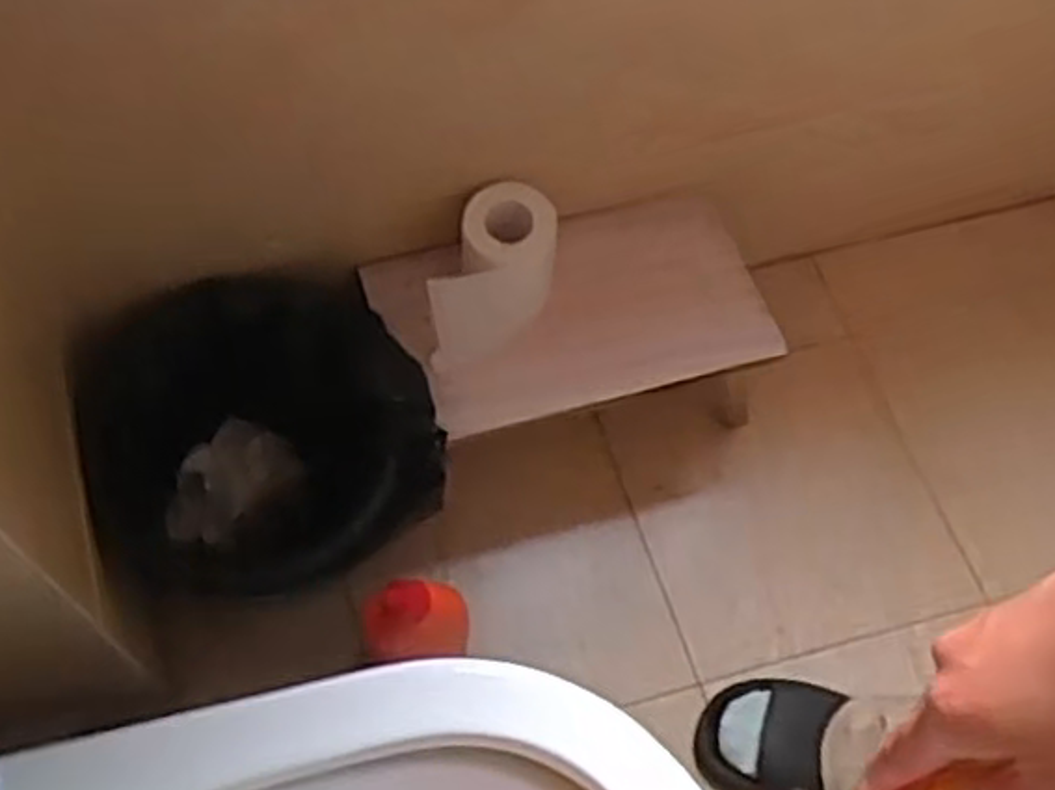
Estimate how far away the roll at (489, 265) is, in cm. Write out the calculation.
Opposite edges: (532, 186), (441, 372)
True size: about 18.0 cm
Apparent size = sqrt((532 - 441)^2 + (372 - 186)^2) = 207 px
Focal length: about 1140 px
Depth = focal length * true size / apparent size = 1140 * 18.0 / 207 = 99.1 cm
